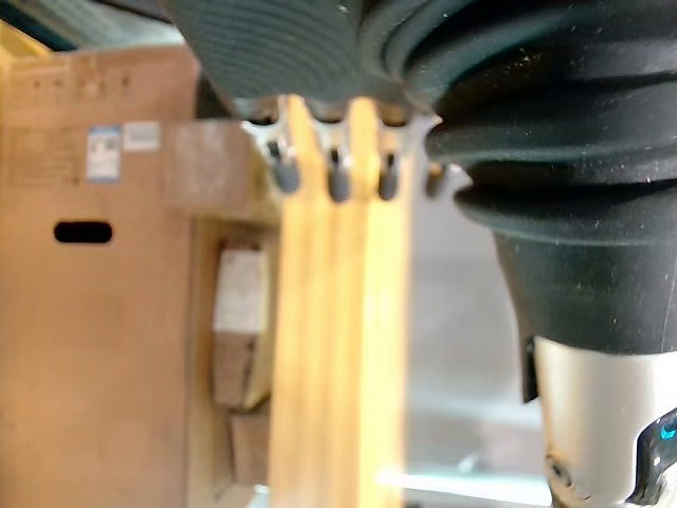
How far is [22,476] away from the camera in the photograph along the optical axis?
385mm

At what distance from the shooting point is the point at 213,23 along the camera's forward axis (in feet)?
0.22

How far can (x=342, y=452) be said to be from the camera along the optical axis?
159 millimetres

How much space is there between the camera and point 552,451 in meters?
0.10

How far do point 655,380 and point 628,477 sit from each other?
3.0 cm

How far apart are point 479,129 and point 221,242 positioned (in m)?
0.40

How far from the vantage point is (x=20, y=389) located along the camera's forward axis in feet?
1.25

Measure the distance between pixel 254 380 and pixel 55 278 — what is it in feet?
0.86

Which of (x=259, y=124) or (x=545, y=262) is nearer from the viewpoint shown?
(x=545, y=262)

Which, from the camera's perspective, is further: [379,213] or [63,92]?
[63,92]

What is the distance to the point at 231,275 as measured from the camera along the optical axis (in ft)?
1.37

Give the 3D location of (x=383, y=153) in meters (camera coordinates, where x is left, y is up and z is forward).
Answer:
(-0.014, 0.045, 0.130)

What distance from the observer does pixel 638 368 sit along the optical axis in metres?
0.07

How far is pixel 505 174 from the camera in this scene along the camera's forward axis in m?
0.07

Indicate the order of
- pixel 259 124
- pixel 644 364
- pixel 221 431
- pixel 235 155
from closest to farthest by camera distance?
pixel 644 364, pixel 259 124, pixel 235 155, pixel 221 431

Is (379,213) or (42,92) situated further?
(42,92)

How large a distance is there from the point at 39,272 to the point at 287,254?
0.39 m

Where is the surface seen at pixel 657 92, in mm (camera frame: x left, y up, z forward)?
(-43, 24, 44)

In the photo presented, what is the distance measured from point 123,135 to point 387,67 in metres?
0.40

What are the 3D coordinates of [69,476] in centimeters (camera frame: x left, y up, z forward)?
(33.5, -25.2, 37.4)

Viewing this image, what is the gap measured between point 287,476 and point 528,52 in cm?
19.4

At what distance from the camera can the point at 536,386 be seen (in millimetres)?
95

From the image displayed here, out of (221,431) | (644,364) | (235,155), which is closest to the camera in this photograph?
(644,364)
